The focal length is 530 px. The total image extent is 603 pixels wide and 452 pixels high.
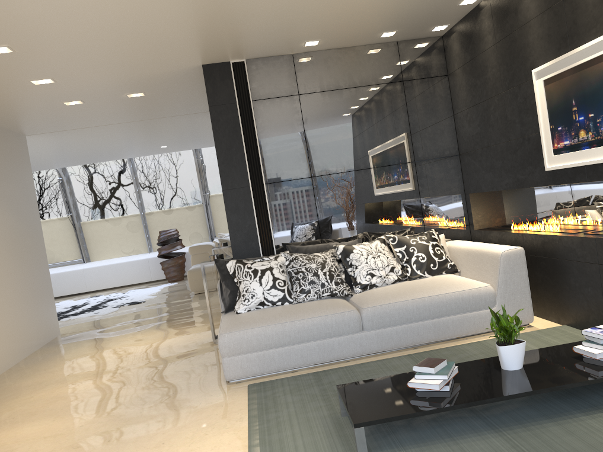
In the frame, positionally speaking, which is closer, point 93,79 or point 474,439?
point 474,439

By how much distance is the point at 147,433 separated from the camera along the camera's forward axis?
3.42m

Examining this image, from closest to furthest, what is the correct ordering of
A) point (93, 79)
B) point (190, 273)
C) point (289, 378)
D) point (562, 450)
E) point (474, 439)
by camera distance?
point (562, 450) < point (474, 439) < point (289, 378) < point (93, 79) < point (190, 273)

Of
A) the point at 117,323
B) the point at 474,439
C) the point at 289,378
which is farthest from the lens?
the point at 117,323

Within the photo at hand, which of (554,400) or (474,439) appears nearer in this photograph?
(474,439)

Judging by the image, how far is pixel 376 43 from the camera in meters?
5.63

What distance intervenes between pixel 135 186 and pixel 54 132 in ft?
16.3

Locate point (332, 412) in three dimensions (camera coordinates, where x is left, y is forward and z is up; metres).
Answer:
(-0.20, 3.27, -1.16)

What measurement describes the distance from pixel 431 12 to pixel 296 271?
2.72 meters

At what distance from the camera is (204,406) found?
3.75 m

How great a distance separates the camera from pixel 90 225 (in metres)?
12.8

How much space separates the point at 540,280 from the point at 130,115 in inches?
219

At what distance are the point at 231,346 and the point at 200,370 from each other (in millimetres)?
744

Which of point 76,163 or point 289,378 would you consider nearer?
point 289,378

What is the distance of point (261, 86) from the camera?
549 centimetres

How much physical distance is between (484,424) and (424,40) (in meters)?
4.23

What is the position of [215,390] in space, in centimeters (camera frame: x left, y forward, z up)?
(66, 405, -127)

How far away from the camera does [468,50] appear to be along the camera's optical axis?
17.0 feet

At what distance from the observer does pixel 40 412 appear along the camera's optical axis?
4.18 m

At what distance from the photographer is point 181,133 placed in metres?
9.32

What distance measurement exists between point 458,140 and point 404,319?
2401mm

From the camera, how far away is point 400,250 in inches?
201

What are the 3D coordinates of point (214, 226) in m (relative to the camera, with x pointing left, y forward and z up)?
(2.20, 13.34, 0.00)
